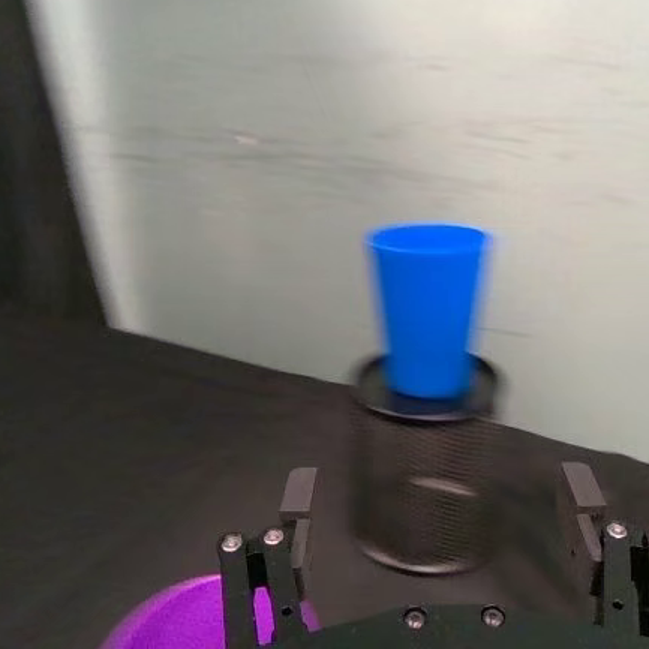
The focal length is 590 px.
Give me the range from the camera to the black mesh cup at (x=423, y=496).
about 304 millimetres
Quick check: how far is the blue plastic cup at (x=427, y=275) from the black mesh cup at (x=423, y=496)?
about 116 millimetres
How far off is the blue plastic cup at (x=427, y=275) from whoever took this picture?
about 282 millimetres
